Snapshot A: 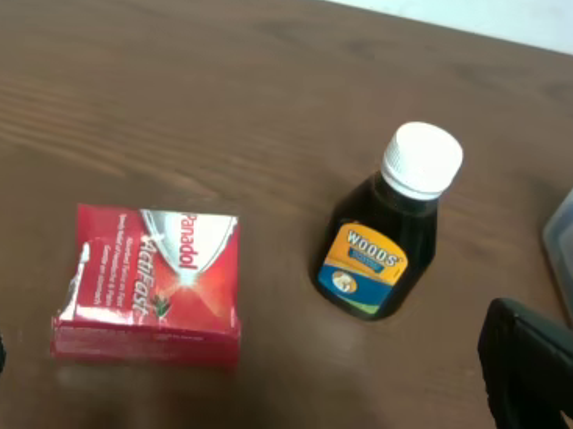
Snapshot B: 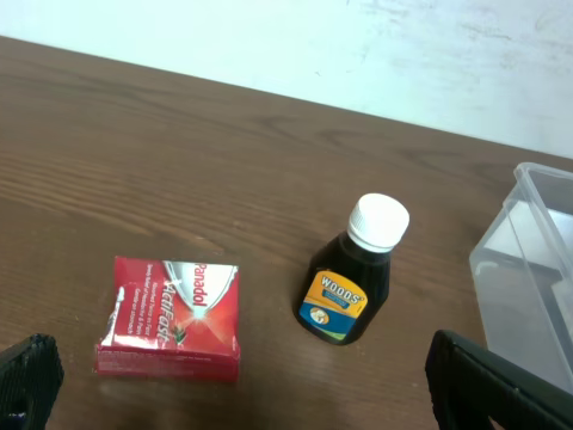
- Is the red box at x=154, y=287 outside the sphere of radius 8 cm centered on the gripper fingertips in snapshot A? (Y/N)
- Y
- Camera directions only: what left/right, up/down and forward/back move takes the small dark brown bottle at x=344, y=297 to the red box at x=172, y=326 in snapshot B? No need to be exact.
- left by 11 cm, down by 2 cm, back by 1 cm
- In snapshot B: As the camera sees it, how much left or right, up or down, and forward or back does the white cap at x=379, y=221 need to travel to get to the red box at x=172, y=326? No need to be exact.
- left by 12 cm, down by 6 cm, forward by 2 cm
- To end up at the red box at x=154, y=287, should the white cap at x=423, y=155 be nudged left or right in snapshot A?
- left
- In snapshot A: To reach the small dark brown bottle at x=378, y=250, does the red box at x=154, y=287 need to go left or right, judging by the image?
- right
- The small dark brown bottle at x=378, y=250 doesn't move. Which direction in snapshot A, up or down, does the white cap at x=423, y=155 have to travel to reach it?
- down
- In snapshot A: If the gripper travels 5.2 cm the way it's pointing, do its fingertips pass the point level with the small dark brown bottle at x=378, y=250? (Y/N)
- N
